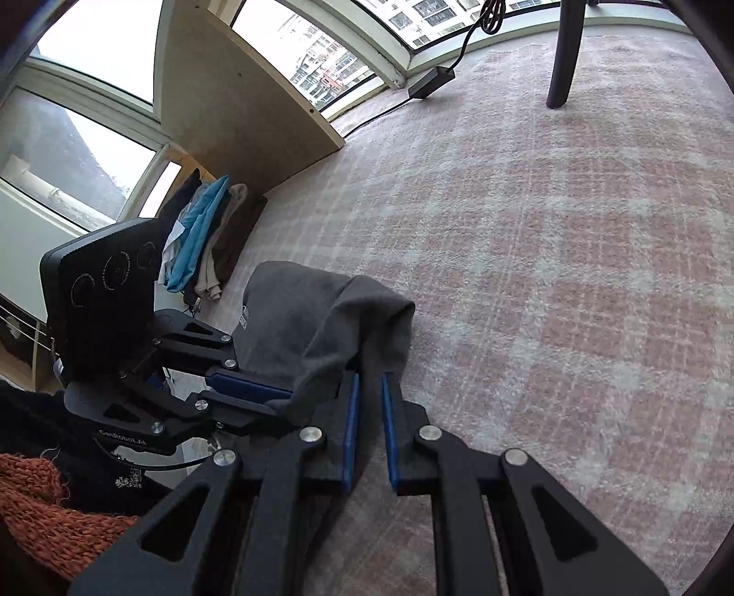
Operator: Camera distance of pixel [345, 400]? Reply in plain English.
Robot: The camera is separated from pixel [345, 400] by 10.2 centimetres.
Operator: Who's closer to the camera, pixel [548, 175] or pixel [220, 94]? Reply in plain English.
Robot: Comparing pixel [548, 175] and pixel [220, 94], the smaller distance from the camera belongs to pixel [548, 175].
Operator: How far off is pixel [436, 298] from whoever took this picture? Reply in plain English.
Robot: The range from the camera to pixel [436, 298] is 15.1 centimetres.
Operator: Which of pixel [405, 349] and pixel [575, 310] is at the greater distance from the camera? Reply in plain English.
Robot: Between pixel [405, 349] and pixel [575, 310], the more distant from the lens is pixel [405, 349].
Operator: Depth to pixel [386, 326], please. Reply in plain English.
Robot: Pixel [386, 326] has a depth from the camera of 15.2 centimetres.
